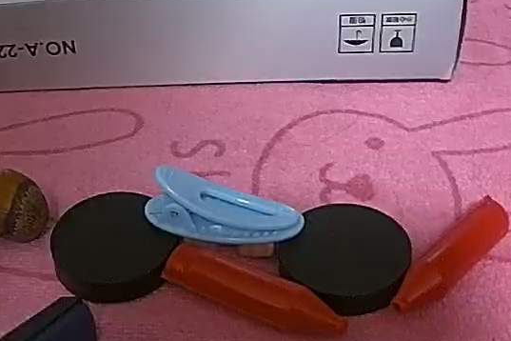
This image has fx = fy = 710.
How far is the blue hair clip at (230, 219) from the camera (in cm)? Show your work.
Real size ≈ 3.5 cm
Edge pixels: (158, 195), (288, 239)
Size in the image = √((288 - 158)² + (239 - 195)²) = 137 px
Depth = focal length × real size / size in the image = 710 × 3.5 / 137 = 18.1 cm
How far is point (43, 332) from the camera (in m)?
0.110
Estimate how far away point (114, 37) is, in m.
0.227
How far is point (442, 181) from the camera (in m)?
0.208
